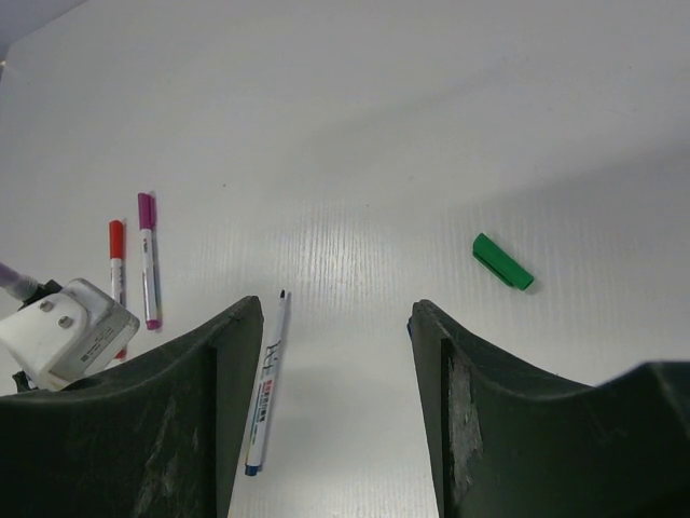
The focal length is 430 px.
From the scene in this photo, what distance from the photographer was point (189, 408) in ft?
0.263

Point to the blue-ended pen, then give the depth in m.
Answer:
(266, 383), 0.314 m

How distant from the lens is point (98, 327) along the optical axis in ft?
0.681

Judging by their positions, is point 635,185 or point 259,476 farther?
point 259,476

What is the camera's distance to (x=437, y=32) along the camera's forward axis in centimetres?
32.3

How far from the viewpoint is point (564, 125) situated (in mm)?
265

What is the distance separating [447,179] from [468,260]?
2.33 inches

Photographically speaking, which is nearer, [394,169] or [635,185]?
[635,185]

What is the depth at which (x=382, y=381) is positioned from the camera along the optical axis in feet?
0.919

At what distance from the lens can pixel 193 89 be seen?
0.442 meters

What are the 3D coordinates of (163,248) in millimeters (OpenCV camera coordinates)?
(-182, -7, 405)

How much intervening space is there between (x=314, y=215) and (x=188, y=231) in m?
0.138

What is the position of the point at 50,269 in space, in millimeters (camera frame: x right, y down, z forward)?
(-350, 15, 484)

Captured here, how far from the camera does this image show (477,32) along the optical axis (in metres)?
0.308

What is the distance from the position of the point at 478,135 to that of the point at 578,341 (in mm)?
146

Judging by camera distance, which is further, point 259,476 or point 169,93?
point 169,93

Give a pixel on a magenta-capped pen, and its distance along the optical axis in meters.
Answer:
(148, 259), 0.401 meters

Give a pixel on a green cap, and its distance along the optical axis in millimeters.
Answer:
(501, 262), 256 millimeters

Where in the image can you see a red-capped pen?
(115, 259)

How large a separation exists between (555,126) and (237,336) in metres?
0.245

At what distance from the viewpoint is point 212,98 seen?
42.3 centimetres
